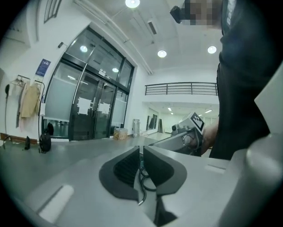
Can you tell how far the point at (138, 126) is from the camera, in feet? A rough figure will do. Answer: 14
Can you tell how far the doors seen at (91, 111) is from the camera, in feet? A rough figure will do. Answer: 7
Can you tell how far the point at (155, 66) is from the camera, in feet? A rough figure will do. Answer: 15
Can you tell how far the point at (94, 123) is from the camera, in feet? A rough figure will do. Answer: 8
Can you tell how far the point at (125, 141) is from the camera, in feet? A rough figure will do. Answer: 10
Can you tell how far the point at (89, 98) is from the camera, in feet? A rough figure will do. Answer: 7
